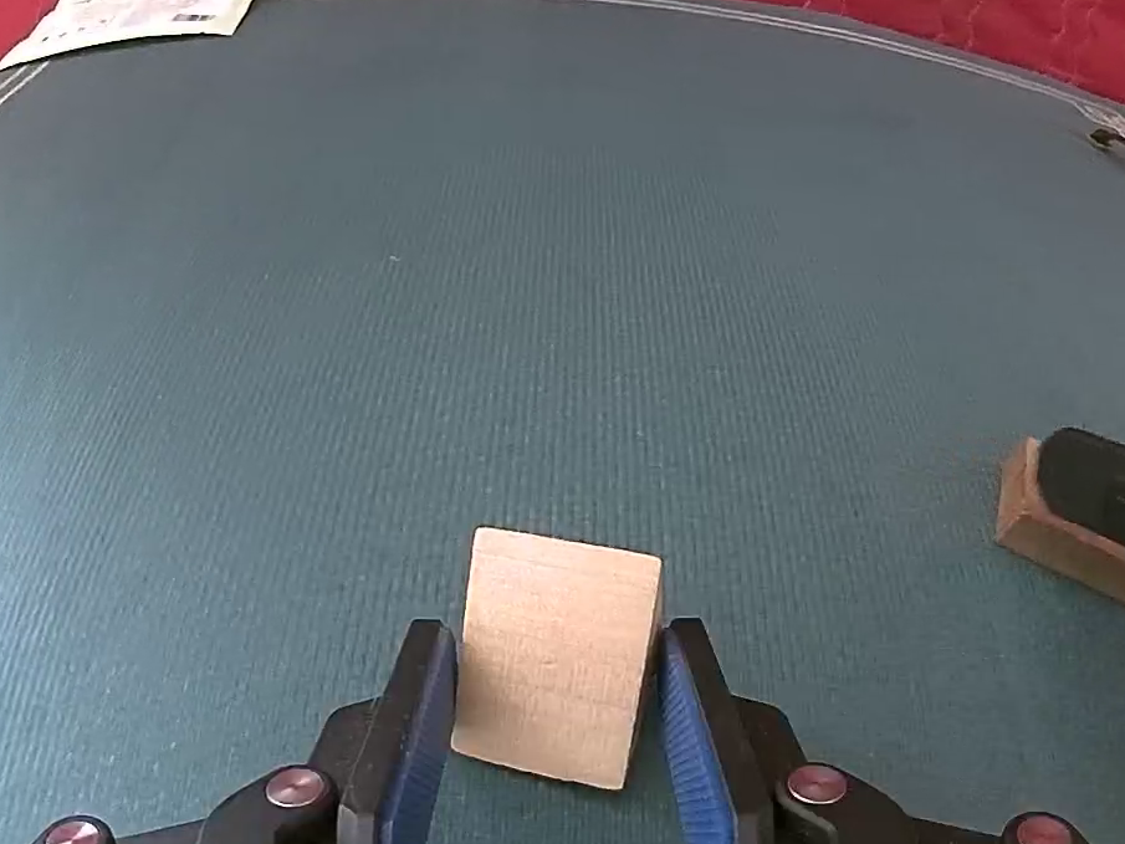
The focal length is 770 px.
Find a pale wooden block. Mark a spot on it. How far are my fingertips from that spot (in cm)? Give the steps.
Where the fingertips would meet: pixel (561, 642), depth: about 13.1 cm
Pale wooden block: pixel (556, 658), depth: about 11.3 cm
Ahead = object depth - fingertip depth = 11.3 - 13.1 = -1.8 cm
Right of the fingertips: about -0.1 cm
Down from the fingertips: about -0.2 cm
Total distance = sqrt(ahead^2 + right^2 + down^2) = sqrt((-1.8)^2 + (-0.1)^2 + (-0.2)^2) = 1.8 cm
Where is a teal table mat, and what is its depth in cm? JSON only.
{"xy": [436, 316], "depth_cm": 19.2}
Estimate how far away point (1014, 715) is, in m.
0.132
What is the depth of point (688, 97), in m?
0.293
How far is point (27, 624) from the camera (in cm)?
12.3
